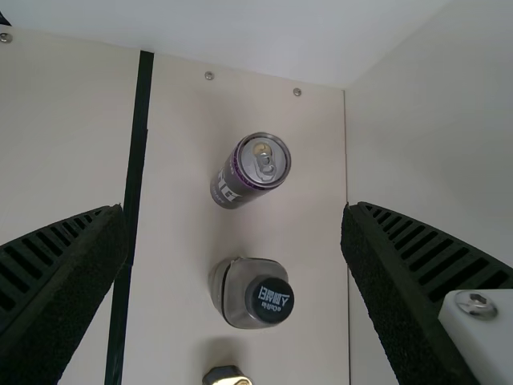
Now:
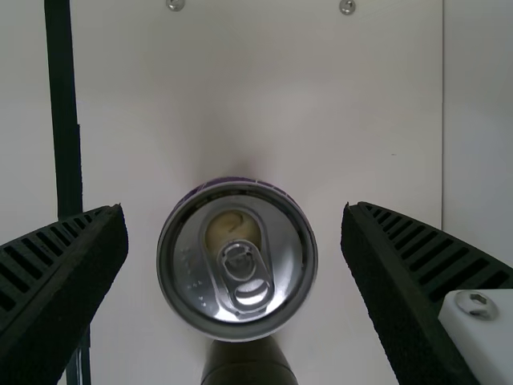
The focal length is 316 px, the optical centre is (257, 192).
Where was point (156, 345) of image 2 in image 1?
[177, 267]
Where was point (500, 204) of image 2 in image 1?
[369, 190]
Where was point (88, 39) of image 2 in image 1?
[160, 86]
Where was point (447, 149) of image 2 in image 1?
[347, 169]
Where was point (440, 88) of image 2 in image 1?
[343, 138]
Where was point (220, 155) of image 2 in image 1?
[226, 156]
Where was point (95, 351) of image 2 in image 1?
[136, 267]
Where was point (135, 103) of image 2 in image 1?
[182, 122]
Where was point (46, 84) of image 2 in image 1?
[132, 105]
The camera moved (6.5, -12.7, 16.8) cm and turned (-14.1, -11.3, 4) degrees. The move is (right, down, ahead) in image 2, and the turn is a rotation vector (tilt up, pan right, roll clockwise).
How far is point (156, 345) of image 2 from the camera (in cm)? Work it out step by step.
Same point in image 1: (177, 267)
Lens distortion: small
Corrected for the turn = (177, 267) rotated by (14.1, 11.3, -4) degrees = (245, 190)
Parallax in y = 190 - 345 = -155 px
Pixels from centre = 190 - 192 = -2 px
Depth = (focal length * move down - pixels from centre * move ahead) / parallax = (316 * (-12.7) - (-2) * 16.8) / (-155) = (-4013.2 - (-33.6)) / (-155) = -3979.6 / (-155) = 25.7 cm
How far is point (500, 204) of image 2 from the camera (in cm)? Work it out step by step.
Same point in image 1: (369, 190)
Lens distortion: small
Corrected for the turn = (369, 190) rotated by (14.1, 11.3, -4) degrees = (448, 95)
Parallax in y = 95 - 204 = -109 px
Pixels from centre = 95 - 192 = -97 px
Depth = (focal length * move down - pixels from centre * move ahead) / parallax = (316 * (-12.7) - (-97) * 16.8) / (-109) = (-4013.2 - (-1629.6)) / (-109) = -2383.6 / (-109) = 21.9 cm
